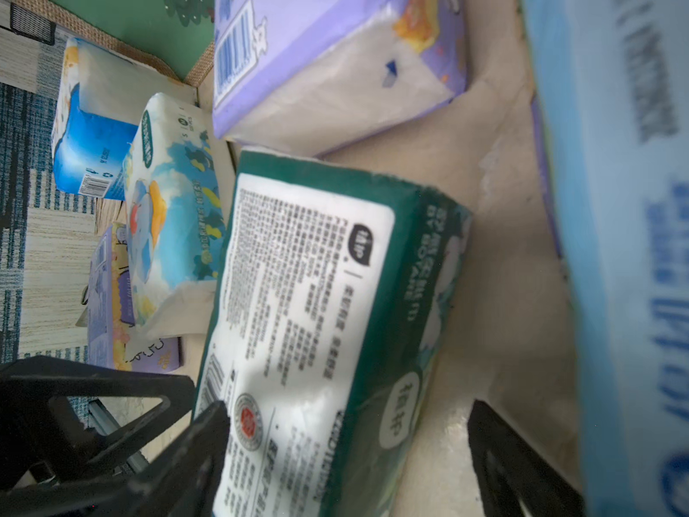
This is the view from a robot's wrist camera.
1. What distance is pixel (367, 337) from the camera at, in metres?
0.076 metres
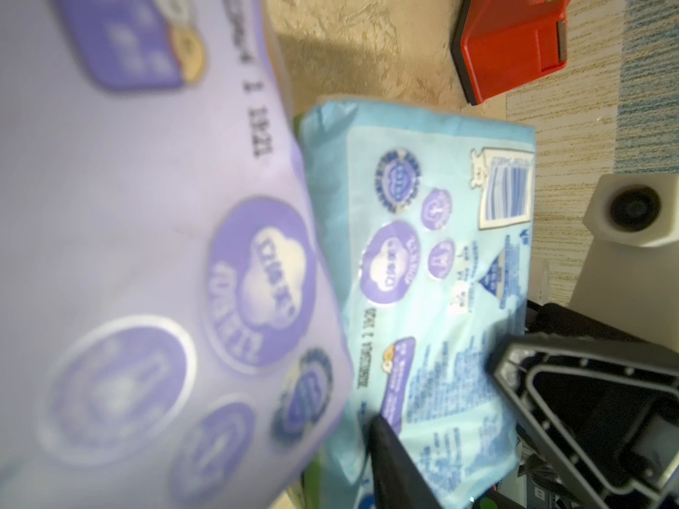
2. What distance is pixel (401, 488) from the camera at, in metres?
0.067 metres
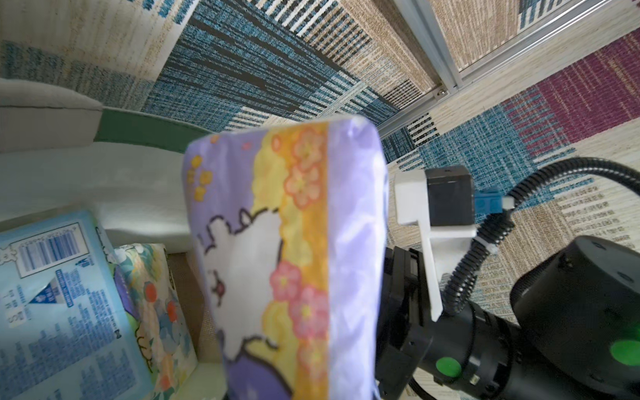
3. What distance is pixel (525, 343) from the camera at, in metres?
0.183 metres
